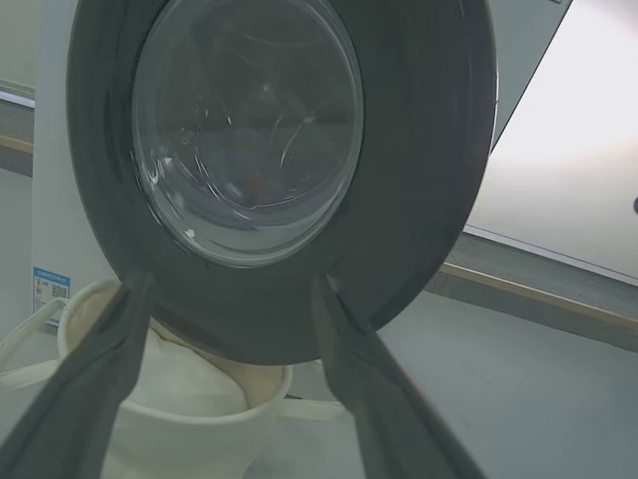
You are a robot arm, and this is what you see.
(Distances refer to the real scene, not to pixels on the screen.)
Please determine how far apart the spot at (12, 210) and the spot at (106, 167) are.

Straight line: 0.742 m.

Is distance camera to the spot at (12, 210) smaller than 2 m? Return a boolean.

True

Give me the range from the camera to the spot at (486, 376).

Close to 1.049 m.

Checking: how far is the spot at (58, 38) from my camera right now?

Depth: 0.439 m.

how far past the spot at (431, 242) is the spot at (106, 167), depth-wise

0.166 m farther.

